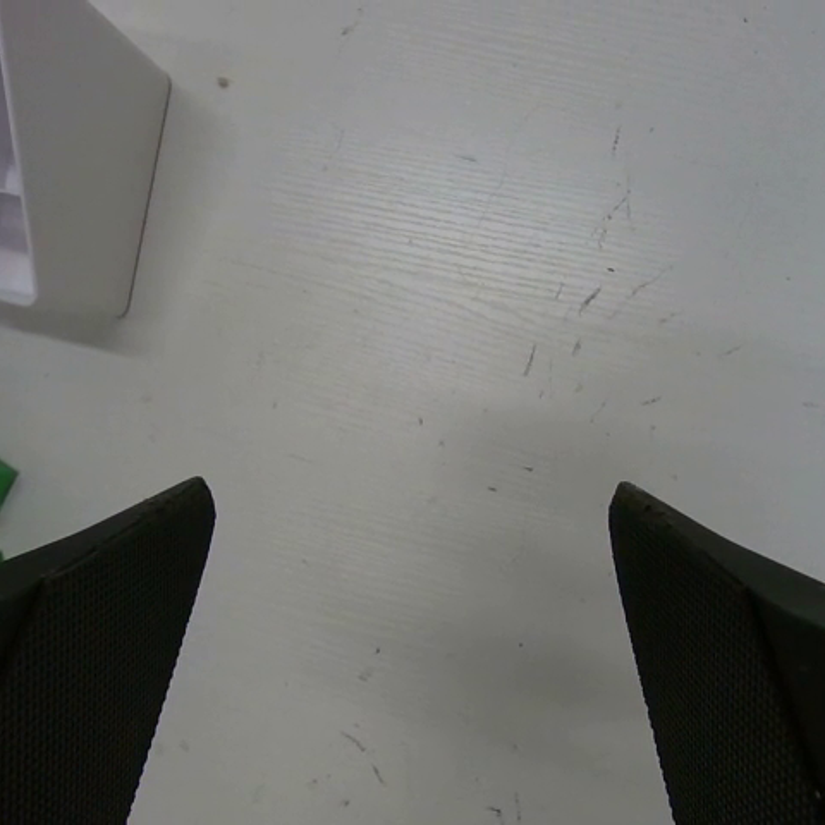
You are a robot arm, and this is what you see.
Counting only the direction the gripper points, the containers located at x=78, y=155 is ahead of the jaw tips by 21.4 centimeters.
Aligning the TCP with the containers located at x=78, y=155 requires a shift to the left.
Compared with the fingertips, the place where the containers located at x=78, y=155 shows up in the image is higher.
